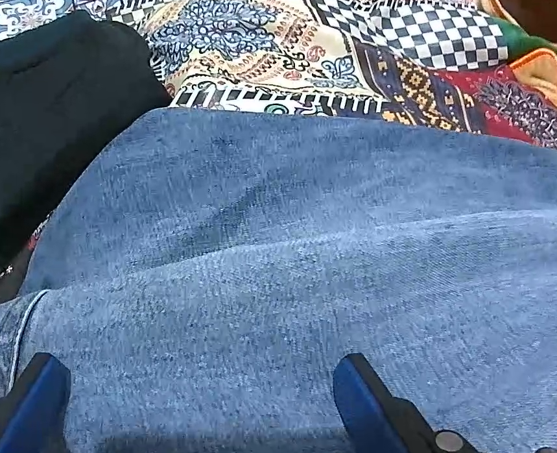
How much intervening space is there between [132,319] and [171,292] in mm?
15

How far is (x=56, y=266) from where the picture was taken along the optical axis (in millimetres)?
161

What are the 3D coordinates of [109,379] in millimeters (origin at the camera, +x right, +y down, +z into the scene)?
(-50, 46, 106)

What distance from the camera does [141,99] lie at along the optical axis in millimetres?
231

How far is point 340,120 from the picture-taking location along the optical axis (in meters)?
0.21

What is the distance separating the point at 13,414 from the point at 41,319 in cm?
4.8

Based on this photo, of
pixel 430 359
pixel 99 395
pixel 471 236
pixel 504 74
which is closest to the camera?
pixel 99 395

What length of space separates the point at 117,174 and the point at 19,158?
0.429ft

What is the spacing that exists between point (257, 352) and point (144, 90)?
0.18 m

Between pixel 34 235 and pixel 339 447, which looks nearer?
pixel 339 447

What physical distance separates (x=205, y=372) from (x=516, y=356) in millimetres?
114

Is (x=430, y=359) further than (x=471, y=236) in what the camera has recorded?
No

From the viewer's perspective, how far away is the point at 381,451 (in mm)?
81

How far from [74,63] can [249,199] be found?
0.24 m

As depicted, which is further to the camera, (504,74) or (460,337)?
(504,74)

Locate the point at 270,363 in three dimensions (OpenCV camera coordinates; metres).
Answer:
(-0.002, 0.042, 0.118)

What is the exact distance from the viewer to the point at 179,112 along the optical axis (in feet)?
0.62

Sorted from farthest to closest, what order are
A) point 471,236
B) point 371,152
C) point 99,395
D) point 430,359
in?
point 371,152
point 471,236
point 430,359
point 99,395

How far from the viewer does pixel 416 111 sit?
28.1cm

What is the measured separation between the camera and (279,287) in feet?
0.43

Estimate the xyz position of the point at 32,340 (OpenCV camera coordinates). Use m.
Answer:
(-0.078, 0.036, 0.106)

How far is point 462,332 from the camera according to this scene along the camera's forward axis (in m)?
0.13

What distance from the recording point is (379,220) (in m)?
0.18
